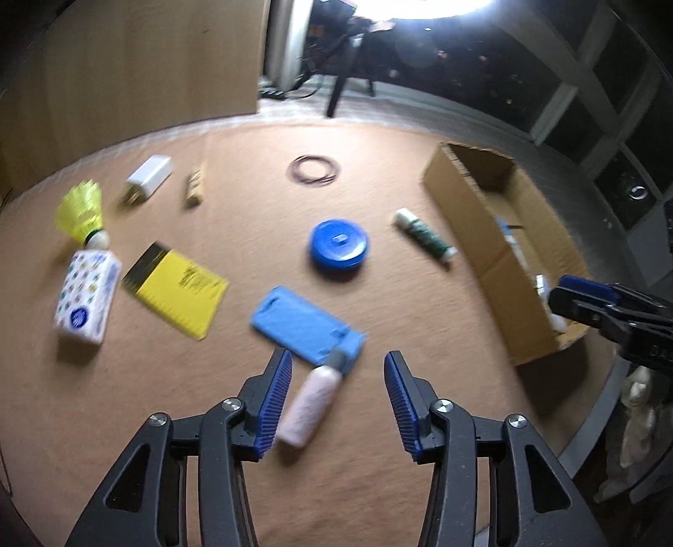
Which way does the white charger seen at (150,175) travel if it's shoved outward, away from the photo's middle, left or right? left
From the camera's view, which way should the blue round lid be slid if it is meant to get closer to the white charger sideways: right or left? left
